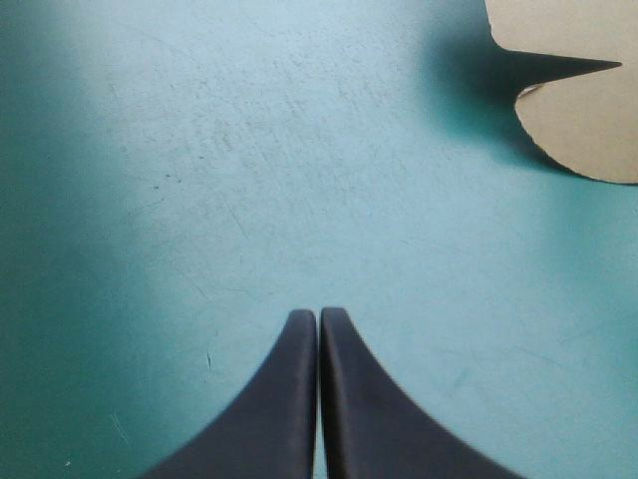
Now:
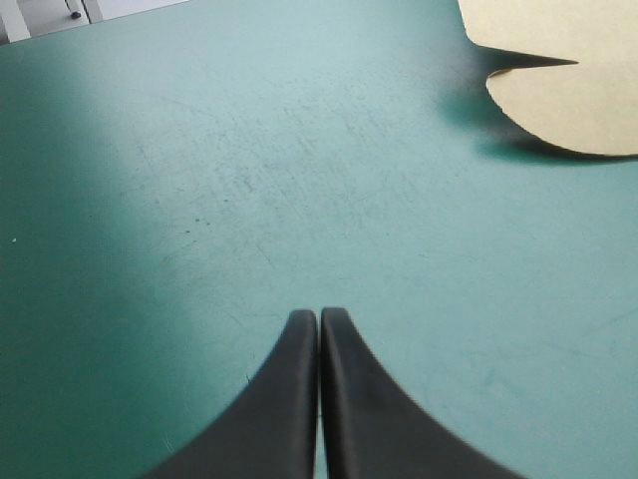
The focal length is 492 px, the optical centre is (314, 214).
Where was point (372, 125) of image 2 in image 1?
[366, 92]
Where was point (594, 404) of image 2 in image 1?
[561, 416]
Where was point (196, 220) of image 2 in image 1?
[167, 175]
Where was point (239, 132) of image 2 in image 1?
[222, 81]
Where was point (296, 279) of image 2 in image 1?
[270, 254]
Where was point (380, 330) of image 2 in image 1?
[353, 318]
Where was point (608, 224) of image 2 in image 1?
[595, 228]
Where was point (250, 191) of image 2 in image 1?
[229, 149]
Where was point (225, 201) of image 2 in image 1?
[201, 157]
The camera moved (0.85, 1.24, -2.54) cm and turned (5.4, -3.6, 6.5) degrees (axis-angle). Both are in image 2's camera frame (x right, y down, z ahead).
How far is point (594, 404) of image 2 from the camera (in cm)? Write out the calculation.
In image 1: (561, 416)
Lens distortion: small
Corrected for the turn = (561, 416) rotated by (-5.4, 3.6, -6.5) degrees = (639, 447)
Disparity in x = 639 - 594 = 45 px
Pixels from centre = 639 - 314 = 325 px
Depth = (focal length * move right - pixels from centre * move ahead) / disparity = (492 * 0.85 - 325 * (-2.54)) / 45 = (418.2 - (-825.5)) / 45 = 1243.7 / 45 = 27.6 cm
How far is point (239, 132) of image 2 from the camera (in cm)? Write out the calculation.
In image 1: (222, 81)
Lens distortion: small
Corrected for the turn = (222, 81) rotated by (-5.4, 3.6, -6.5) degrees = (244, 140)
Disparity in y = 140 - 132 = 8 px, too small to triangulate
Depth by eye ~ 47.1 cm
